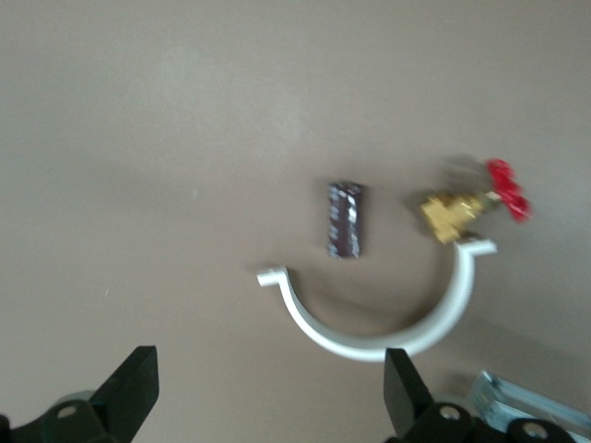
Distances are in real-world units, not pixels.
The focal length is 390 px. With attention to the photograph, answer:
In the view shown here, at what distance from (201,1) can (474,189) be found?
28.2 centimetres

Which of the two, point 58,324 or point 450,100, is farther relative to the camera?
point 58,324

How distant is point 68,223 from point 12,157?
85 millimetres

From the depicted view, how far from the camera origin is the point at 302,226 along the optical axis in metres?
0.350

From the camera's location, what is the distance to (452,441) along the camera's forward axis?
9.2 cm

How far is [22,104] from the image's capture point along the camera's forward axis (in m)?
0.369

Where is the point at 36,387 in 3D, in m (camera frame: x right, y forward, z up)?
(-0.289, 0.424, -0.186)

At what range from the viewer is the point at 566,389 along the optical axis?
339mm

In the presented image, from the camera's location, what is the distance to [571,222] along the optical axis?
1.033 ft

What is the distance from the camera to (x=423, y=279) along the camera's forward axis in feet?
1.120

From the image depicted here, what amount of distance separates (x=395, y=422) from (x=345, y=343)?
0.216 m

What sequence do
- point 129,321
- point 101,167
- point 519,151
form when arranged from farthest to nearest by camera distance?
1. point 129,321
2. point 101,167
3. point 519,151

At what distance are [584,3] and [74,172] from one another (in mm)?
455

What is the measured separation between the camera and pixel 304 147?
338mm

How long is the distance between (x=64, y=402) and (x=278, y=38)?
11.98 inches

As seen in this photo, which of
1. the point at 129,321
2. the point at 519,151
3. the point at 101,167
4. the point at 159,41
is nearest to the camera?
the point at 519,151

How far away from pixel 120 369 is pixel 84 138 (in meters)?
0.305

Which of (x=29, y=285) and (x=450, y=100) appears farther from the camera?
(x=29, y=285)

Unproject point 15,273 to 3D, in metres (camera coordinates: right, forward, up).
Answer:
(-0.296, 0.403, -0.055)

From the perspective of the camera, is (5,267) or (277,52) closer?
(277,52)

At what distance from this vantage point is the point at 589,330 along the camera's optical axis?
327mm

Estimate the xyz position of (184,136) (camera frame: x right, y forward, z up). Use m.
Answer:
(-0.102, 0.351, 0.078)

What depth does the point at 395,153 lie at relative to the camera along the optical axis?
0.327 m
